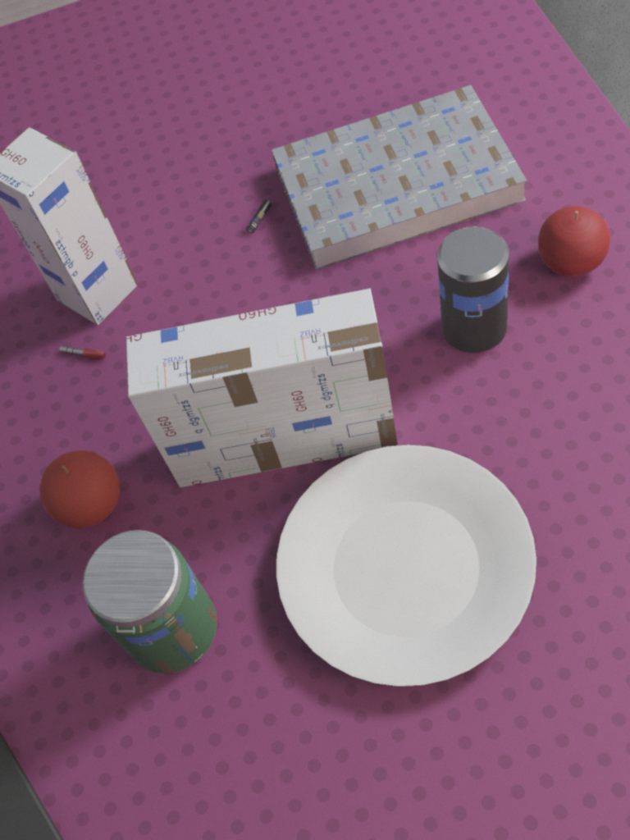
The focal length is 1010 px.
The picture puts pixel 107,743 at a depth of 86.8 centimetres.
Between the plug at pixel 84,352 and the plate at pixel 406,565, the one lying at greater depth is the plug.
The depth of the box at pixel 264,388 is 86.5 centimetres.
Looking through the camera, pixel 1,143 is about 129.6 centimetres away.
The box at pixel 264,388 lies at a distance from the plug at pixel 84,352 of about 30.4 centimetres.
